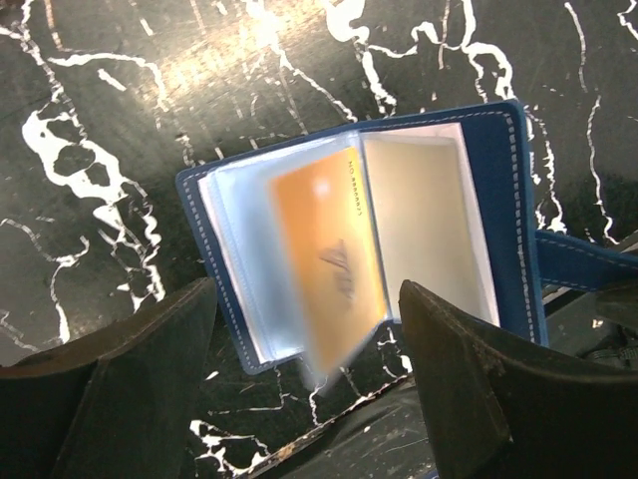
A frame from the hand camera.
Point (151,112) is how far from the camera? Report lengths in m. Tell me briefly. 0.158 meters, roughly.
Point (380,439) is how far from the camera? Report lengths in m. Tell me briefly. 0.238 meters, roughly.
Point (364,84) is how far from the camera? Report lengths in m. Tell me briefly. 0.174 meters, roughly.
